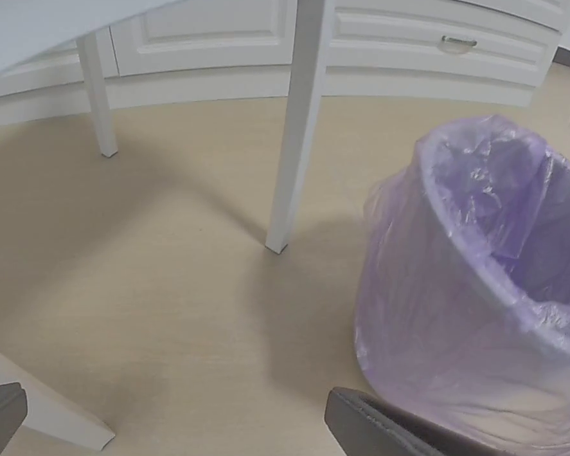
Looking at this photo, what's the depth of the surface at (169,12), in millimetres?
It's roughly 553 mm from the lens.
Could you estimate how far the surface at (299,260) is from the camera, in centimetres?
Approximately 47.7 cm.
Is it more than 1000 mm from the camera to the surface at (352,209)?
no
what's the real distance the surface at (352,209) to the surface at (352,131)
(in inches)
It's about 9.2 in.
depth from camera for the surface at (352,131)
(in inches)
Close to 28.2 in.
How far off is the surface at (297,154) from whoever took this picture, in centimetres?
Looks like 35.3 cm.
